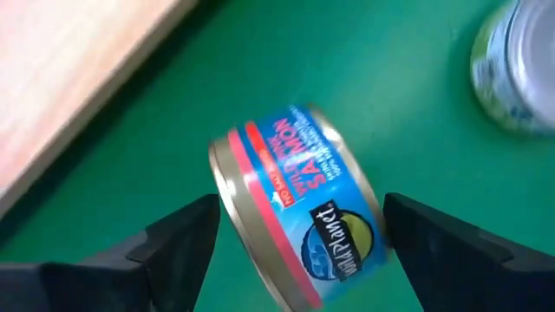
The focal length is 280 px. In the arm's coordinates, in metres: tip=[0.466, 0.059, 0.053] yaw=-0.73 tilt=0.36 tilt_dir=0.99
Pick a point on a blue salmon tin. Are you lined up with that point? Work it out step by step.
Blue salmon tin: at (298, 204)
Spot straight below the gripper: (305, 207)
Offset right in the picture ≈ -0.003 m
Offset up in the picture ≈ 0.005 m
Picture right, in the arm's axes = (cos(yaw), sin(yaw)) = (cos(-0.73), sin(-0.73)) = (0.745, -0.667)
Picture up, in the arm's axes = (-sin(yaw), cos(yaw)) = (0.667, 0.745)
Move = offset right * picture right + offset up * picture up = -0.003 * (0.745, -0.667) + 0.005 * (0.667, 0.745) = (0.001, 0.006) m
New position = tip + move = (0.466, 0.059) + (0.001, 0.006) = (0.467, 0.065) m
Length of the move = sqrt(0.001^2 + 0.006^2) = 0.006 m
Lined up (within 0.02 m)? 0.006 < 0.02, so yes
